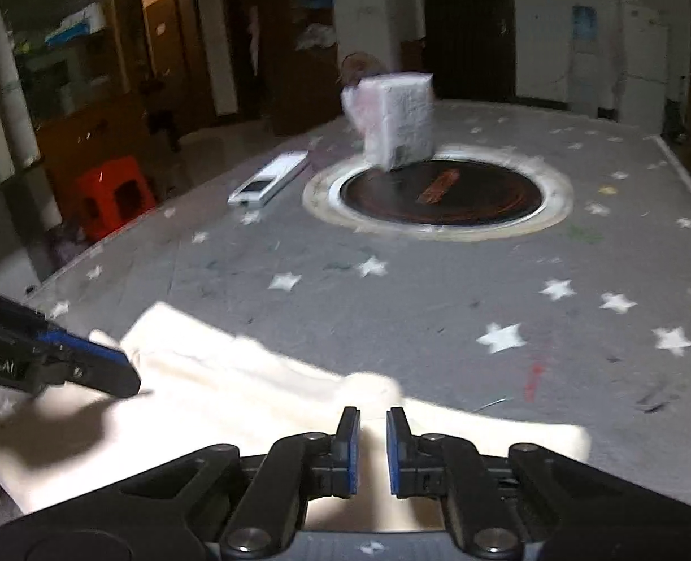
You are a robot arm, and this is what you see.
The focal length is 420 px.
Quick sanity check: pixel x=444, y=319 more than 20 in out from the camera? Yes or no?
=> No.
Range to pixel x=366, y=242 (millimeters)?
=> 366
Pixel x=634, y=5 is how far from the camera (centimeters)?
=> 266.0
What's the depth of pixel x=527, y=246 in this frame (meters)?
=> 0.334
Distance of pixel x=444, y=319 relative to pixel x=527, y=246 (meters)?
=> 0.128
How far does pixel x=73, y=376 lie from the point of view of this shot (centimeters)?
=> 17.0
